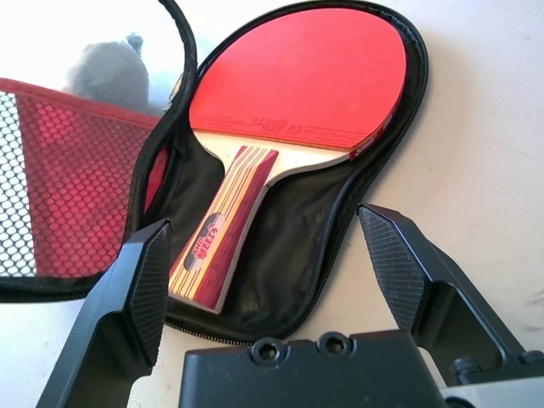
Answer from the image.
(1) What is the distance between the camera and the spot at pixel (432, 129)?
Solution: 7.9 inches
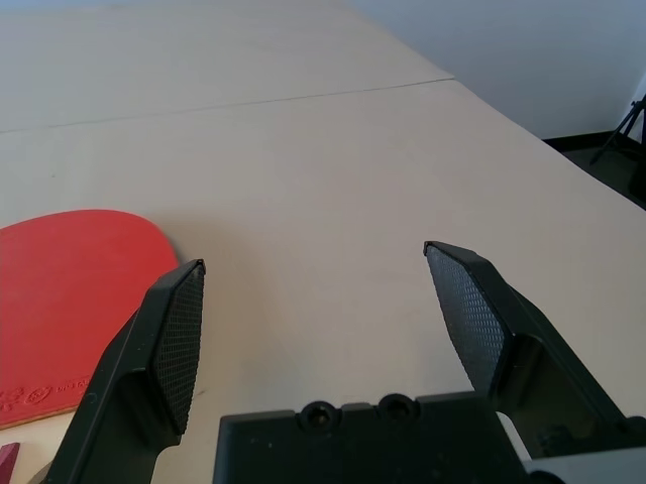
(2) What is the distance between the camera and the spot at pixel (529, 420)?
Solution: 3.4 inches
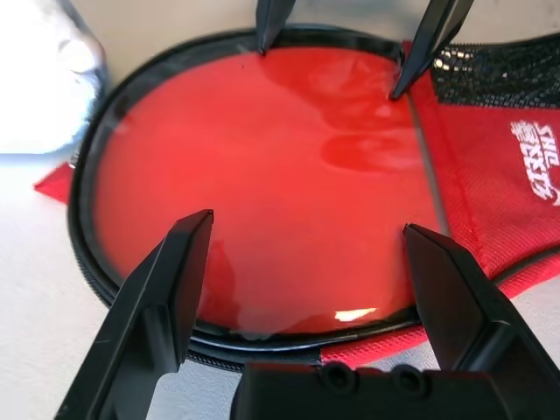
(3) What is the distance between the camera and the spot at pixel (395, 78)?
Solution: 7.5 inches
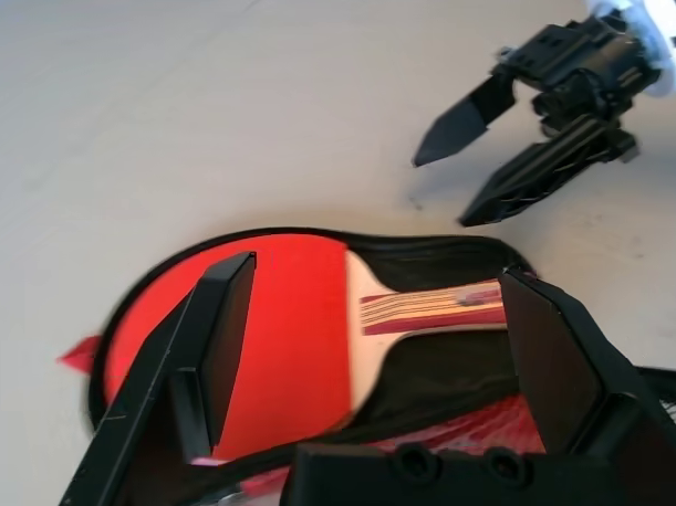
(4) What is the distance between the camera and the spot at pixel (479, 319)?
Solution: 9.9 inches
